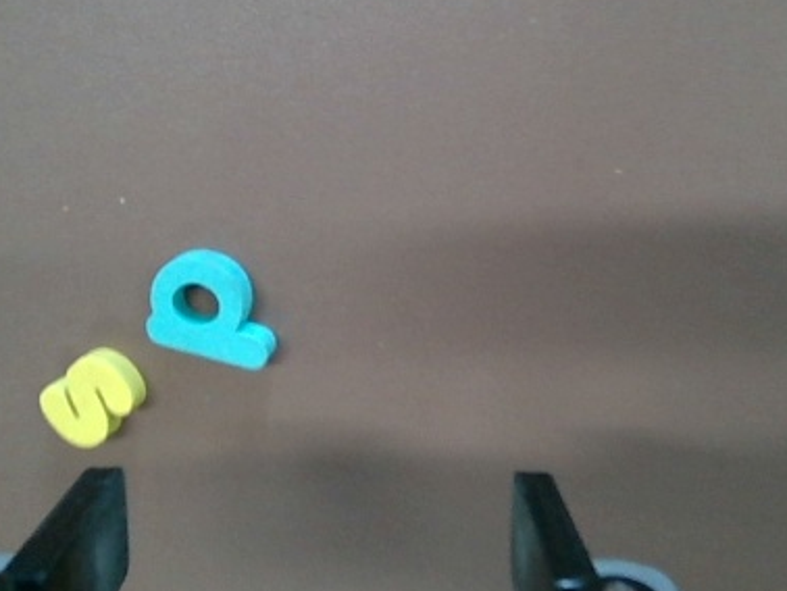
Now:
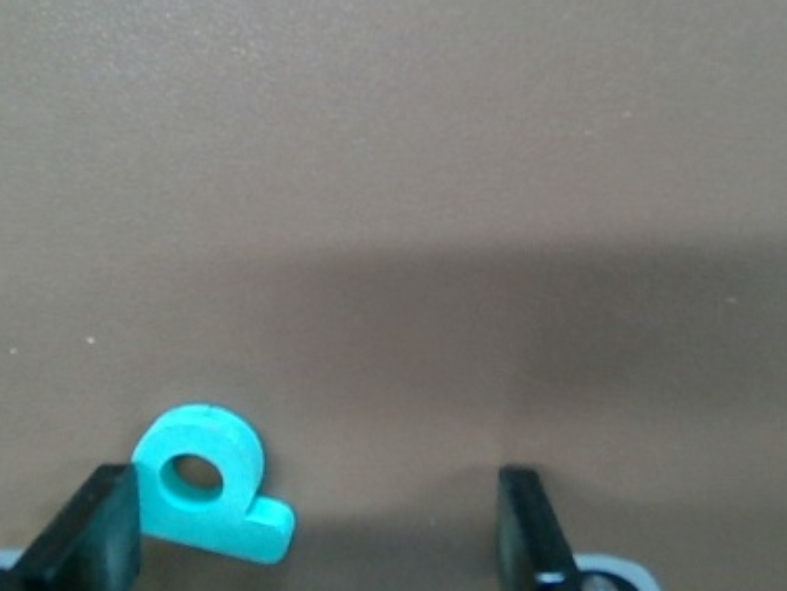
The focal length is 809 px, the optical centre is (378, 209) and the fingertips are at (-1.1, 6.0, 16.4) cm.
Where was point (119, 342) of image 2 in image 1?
[144, 203]
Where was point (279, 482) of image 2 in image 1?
[264, 313]
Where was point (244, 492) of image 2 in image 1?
[235, 315]
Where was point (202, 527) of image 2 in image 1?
[204, 340]
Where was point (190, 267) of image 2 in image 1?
[196, 144]
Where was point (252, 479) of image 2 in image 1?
[242, 306]
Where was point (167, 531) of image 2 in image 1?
[177, 343]
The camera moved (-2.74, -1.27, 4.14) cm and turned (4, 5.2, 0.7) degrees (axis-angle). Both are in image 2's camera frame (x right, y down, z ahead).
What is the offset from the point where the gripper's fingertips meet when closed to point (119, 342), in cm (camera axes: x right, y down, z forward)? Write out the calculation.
In image 1: (144, 203)
Lens distortion: small
Without the rotation = (144, 203) rotated by (-4, -5.2, -0.7) degrees = (62, 264)
Disparity in y = 264 - 342 = -78 px
Pixels from centre = 264 - 209 = 55 px
Depth = (focal length × move down - pixels from centre × move ahead) / disparity = (809 × (-1.27) - 55 × 4.14) / (-78) = (-1027.43 - 227.7) / (-78) = -1255.13 / (-78) = 16.1 cm
Right of the camera = (x - centre x) × depth / focal length = (119 - 378) × 16.1 / 809 = -5.2 cm
Down from the camera = (y - centre y) × depth / focal length = (342 - 209) × 16.1 / 809 = 2.6 cm
From the fingertips = (right, down, depth) - fingertips = (-5.2, 2.6, 16.1) - (-1.1, 6.0, 16.4) = (-4.1, -3.4, -0.3) cm
Between the fingers? no
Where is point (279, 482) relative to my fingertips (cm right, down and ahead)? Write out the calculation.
In image 1: (264, 313)
Lens distortion: small
Without the rotation = (264, 313) rotated by (-4, -5.2, -0.7) degrees = (188, 375)
Disparity in y = 375 - 482 = -107 px
Pixels from centre = 375 - 209 = 166 px
Depth = (focal length × move down - pixels from centre × move ahead) / disparity = (809 × (-1.27) - 166 × 4.14) / (-107) = (-1027.43 - 687.24) / (-107) = -1714.67 / (-107) = 16.0 cm
Right of the camera = (x - centre x) × depth / focal length = (279 - 378) × 16.0 / 809 = -2.0 cm
Down from the camera = (y - centre y) × depth / focal length = (482 - 209) × 16.0 / 809 = 5.4 cm
From the fingertips = (right, down, depth) - fingertips = (-2.0, 5.4, 16.0) - (-1.1, 6.0, 16.4) = (-0.9, -0.6, -0.4) cm
Between the fingers? yes
